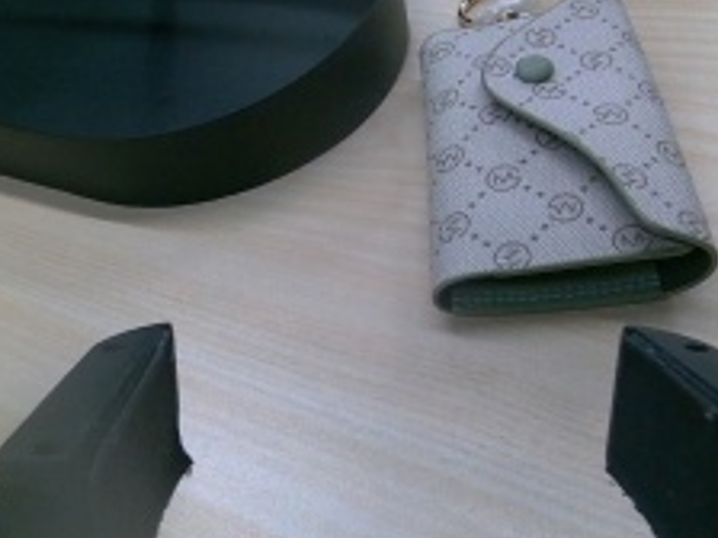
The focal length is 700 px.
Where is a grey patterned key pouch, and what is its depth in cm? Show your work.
Position in the image: (572, 228)
Endpoints: (430, 203), (670, 125)
Apparent span = sqrt((670 - 430)^2 + (203 - 125)^2) = 252 px
Real span ≈ 6.3 cm
Distance from the camera = focal length * real span / apparent span = 700 * 6.3 / 252 = 17.5 cm
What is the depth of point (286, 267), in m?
0.20
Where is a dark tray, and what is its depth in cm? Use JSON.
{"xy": [136, 75], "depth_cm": 27.8}
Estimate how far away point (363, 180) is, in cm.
21.7
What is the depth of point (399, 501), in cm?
15.6
